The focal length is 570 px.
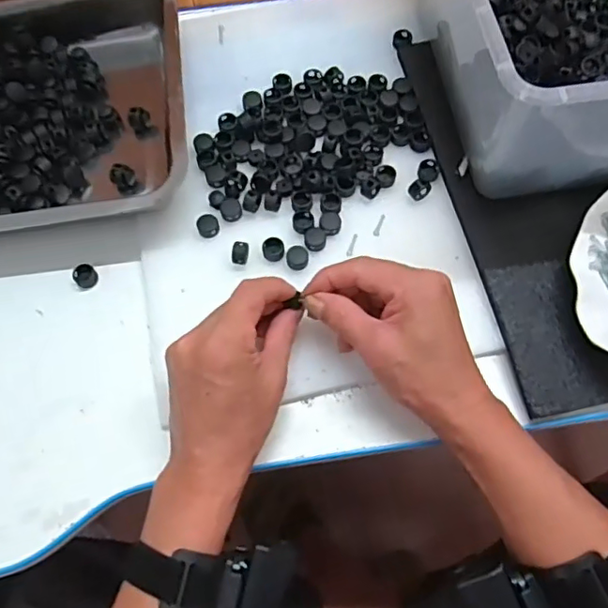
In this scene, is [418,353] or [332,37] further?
[332,37]

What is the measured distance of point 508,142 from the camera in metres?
0.37

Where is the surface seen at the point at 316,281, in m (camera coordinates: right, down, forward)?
(0.008, -0.015, 0.383)

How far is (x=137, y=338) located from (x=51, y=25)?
309mm

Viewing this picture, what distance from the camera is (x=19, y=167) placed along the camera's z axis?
468mm

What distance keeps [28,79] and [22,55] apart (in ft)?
0.11

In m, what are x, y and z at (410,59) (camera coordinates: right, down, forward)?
(0.096, -0.219, 0.513)

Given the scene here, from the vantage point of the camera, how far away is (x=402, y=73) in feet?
1.66

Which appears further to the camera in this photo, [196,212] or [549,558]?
[196,212]

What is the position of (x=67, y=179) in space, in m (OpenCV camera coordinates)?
(-0.194, -0.102, 0.467)

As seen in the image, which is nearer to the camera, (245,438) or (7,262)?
(245,438)

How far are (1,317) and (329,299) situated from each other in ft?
0.84

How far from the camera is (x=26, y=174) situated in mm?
466

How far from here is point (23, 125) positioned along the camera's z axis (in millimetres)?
484

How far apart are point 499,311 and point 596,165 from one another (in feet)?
0.43

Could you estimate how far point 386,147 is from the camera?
1.566 feet

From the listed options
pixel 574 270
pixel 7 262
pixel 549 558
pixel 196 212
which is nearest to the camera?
pixel 549 558

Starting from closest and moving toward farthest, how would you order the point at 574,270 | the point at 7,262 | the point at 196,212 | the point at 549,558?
the point at 549,558 → the point at 574,270 → the point at 196,212 → the point at 7,262

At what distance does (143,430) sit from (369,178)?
0.852 feet

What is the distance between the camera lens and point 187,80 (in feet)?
1.66

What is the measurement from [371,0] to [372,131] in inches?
6.27

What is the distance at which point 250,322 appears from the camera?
0.34 meters

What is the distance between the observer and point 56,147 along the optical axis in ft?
1.56
